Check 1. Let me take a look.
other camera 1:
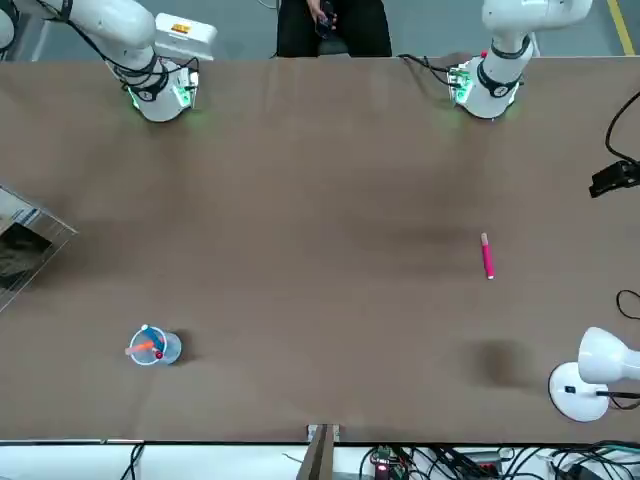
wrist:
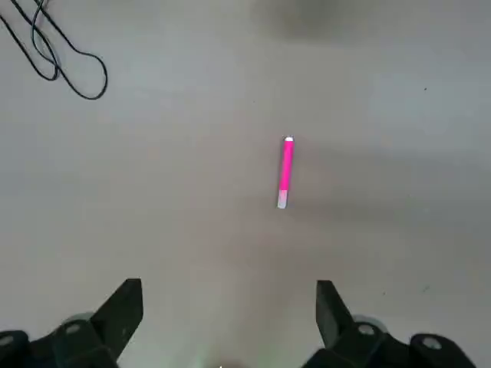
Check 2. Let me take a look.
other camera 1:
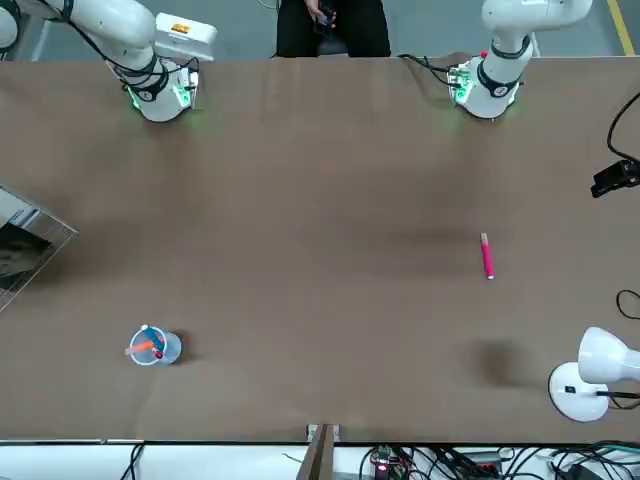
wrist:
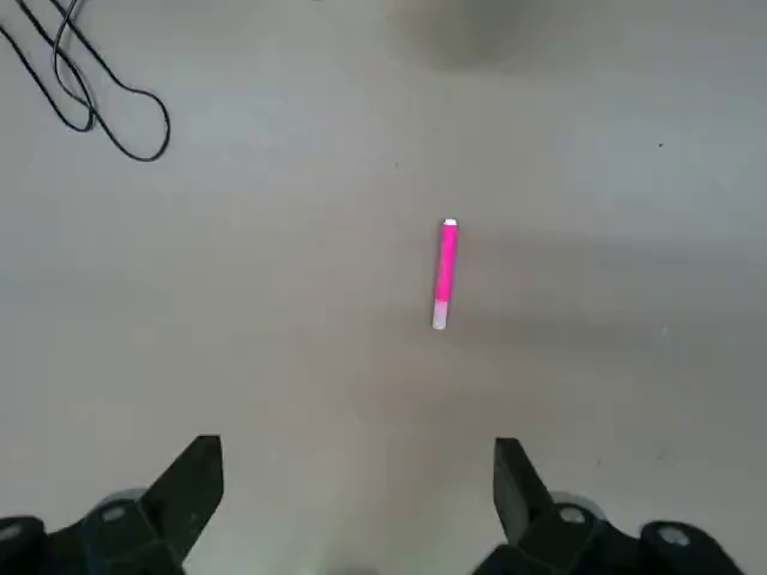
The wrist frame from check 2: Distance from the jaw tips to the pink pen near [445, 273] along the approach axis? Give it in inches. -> 15.8 inches
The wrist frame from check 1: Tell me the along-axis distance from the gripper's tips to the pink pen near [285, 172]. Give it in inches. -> 15.6 inches
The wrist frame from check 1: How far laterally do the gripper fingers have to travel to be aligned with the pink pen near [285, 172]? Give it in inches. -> right by 2.9 inches
